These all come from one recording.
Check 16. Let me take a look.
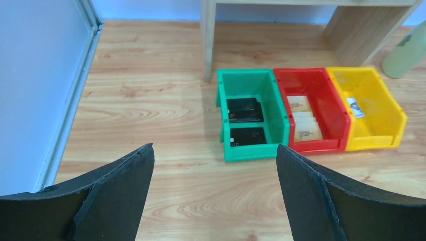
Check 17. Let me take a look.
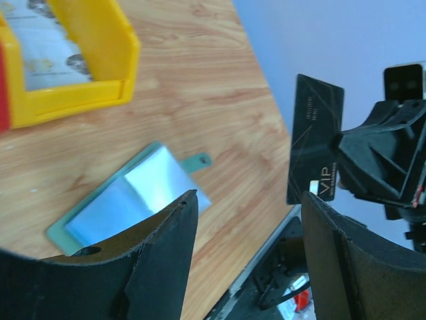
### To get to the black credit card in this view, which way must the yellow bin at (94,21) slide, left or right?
right

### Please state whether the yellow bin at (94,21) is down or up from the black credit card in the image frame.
up

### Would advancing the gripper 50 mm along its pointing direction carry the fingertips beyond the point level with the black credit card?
no

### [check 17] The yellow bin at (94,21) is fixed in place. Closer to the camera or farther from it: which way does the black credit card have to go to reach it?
farther

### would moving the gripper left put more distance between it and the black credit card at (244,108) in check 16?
yes

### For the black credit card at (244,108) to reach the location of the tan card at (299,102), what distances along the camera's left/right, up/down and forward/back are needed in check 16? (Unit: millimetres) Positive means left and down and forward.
(-131, -14, 16)

